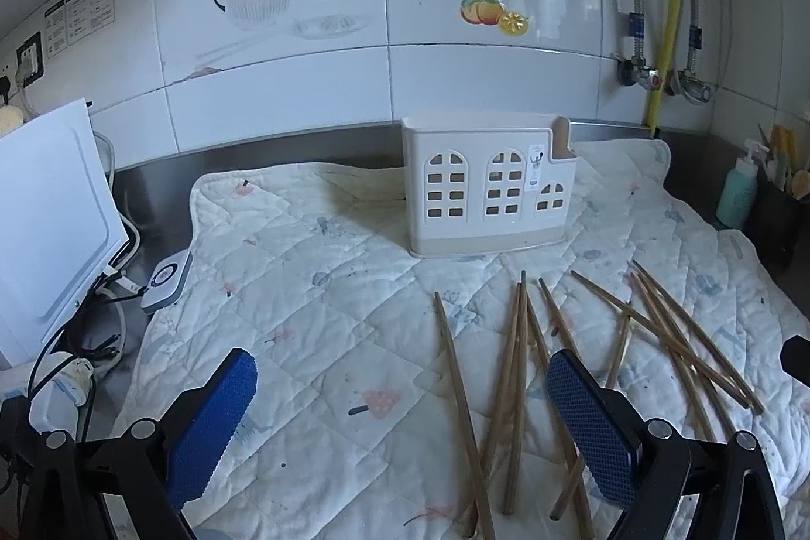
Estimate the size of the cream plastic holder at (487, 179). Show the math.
Actual size ~ 15.8 cm
Edges: (487, 112), (495, 252)
Size in pixels = sqrt((495 - 487)**2 + (252 - 112)**2) = 140 px
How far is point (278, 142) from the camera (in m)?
0.455
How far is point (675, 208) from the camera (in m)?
0.470
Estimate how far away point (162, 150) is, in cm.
45.3
